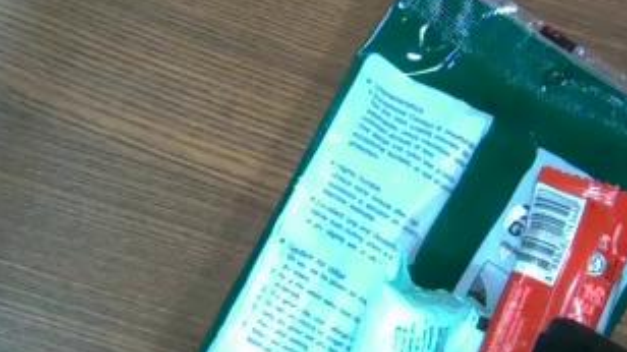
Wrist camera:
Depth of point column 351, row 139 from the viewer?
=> 24.7 cm.
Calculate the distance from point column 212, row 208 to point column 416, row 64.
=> 9.4 cm.
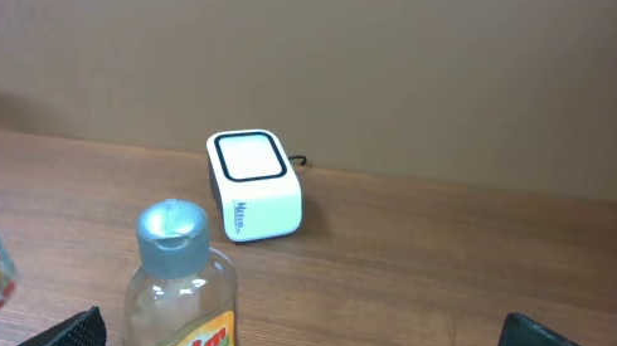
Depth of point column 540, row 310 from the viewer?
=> 37.7 cm.
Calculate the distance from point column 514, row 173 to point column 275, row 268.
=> 39.3 cm.
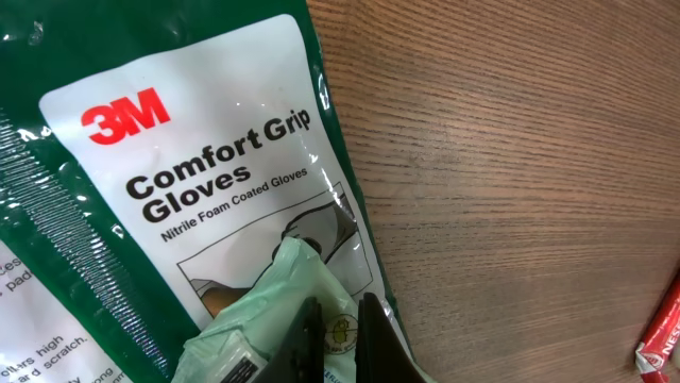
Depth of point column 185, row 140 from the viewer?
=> 12.8 cm.
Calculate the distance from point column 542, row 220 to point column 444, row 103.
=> 9.0 cm.
